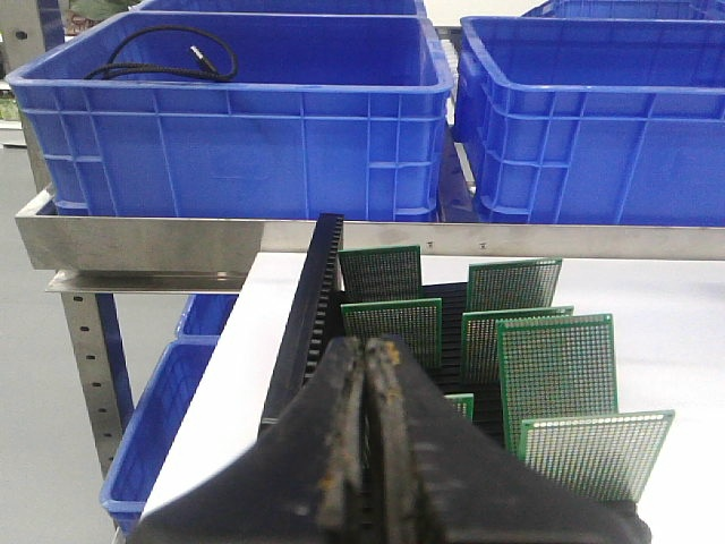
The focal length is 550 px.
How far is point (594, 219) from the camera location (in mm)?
597

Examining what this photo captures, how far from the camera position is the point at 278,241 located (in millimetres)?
600

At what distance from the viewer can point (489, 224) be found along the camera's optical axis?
0.590m

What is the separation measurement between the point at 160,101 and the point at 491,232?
1.164ft

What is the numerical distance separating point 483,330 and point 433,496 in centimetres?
26.5

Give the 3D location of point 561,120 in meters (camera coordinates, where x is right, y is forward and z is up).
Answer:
(0.189, 0.533, 0.120)

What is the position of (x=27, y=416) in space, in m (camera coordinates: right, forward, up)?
(-0.840, 1.401, -0.424)

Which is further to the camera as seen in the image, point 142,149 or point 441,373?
point 142,149

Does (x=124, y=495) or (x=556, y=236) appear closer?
(x=556, y=236)

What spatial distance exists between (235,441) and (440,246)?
1.048ft

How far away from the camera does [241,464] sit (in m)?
0.070

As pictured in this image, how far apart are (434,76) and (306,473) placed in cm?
54.7

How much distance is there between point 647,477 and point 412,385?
0.230m

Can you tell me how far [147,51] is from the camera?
2.538 ft

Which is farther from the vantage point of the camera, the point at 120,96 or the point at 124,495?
the point at 124,495

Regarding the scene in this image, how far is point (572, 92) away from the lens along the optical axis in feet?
1.691

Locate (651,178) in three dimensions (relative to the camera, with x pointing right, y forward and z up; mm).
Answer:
(294, 570, 70)

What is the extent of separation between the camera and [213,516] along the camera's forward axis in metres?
0.056

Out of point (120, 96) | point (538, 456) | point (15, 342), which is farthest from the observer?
point (15, 342)

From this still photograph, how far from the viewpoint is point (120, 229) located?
59.0 cm

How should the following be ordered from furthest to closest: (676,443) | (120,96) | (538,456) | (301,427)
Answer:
(120,96) → (676,443) → (538,456) → (301,427)

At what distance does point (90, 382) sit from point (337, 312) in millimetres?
629

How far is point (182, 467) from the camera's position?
1.109 ft
